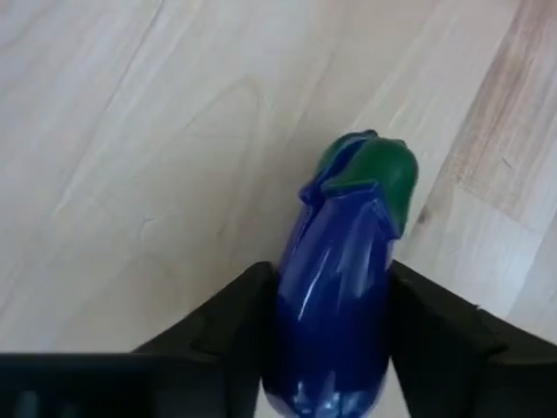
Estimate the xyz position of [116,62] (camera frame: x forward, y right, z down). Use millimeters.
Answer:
(85, -37, -33)

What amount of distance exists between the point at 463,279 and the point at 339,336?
0.050 meters

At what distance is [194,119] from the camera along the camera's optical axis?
3.52 inches

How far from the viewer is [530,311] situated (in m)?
0.111

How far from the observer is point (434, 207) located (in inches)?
4.03

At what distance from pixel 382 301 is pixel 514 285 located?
0.053 meters

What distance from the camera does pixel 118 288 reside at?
3.55 inches

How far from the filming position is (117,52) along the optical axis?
85 millimetres

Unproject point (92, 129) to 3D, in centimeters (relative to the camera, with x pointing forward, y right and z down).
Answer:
(8.6, -4.3, -1.8)

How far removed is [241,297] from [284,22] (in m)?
0.065

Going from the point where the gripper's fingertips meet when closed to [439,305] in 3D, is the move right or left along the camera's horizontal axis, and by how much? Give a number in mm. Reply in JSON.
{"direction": "right", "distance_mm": 21}

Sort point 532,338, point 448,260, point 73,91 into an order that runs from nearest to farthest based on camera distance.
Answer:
1. point 532,338
2. point 73,91
3. point 448,260

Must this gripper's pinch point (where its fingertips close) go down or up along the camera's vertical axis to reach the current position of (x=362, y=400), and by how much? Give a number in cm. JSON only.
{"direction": "down", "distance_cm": 2.0}

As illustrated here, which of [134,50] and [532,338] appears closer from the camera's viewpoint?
[532,338]

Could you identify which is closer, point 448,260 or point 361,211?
point 361,211

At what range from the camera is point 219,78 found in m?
0.090

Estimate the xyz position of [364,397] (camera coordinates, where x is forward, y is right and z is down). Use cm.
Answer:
(7.8, 1.8, 4.0)

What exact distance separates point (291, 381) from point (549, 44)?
112 millimetres

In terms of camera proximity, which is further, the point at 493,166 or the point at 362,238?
the point at 493,166

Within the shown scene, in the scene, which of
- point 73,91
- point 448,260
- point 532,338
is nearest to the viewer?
point 532,338

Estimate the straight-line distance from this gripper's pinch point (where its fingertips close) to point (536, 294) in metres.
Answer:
0.067

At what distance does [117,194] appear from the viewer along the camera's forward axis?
0.289 ft

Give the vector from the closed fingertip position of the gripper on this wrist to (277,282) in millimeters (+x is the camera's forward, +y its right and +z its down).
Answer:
(-18, -11, -2)

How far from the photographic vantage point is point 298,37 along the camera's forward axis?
92 millimetres

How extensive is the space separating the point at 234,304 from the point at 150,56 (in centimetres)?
5.9

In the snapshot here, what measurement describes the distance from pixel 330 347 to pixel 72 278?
0.201 ft

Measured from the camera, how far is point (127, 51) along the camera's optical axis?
86 mm
